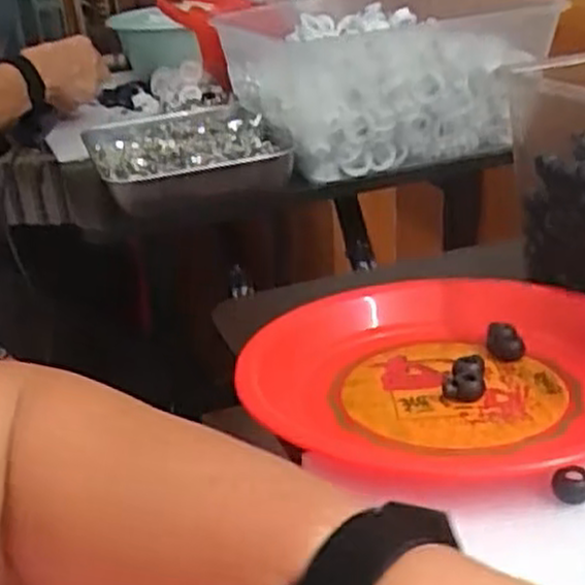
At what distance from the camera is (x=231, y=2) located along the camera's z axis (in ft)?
3.514

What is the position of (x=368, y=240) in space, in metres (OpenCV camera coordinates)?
(0.092, -0.060, 1.018)

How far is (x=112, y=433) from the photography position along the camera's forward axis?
0.290 metres

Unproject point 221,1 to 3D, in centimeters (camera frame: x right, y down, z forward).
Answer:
(-9.4, -37.1, 109.3)

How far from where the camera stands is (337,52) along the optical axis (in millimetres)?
904

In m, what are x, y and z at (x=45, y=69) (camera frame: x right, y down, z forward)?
(-0.297, -0.265, 0.997)

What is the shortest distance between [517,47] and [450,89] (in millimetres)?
82

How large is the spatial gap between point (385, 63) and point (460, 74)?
3.11 inches

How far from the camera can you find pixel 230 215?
0.863 meters

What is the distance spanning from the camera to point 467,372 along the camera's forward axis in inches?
17.70

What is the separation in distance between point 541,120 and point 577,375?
487 mm

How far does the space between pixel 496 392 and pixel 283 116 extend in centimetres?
50.8

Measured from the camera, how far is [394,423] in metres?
0.434

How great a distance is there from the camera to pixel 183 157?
80.0 centimetres

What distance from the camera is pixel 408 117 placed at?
2.768 feet

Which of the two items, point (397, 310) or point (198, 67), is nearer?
point (397, 310)

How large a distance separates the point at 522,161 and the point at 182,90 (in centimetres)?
49.4

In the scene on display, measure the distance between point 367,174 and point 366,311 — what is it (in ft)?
1.157

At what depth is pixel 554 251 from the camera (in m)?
0.585
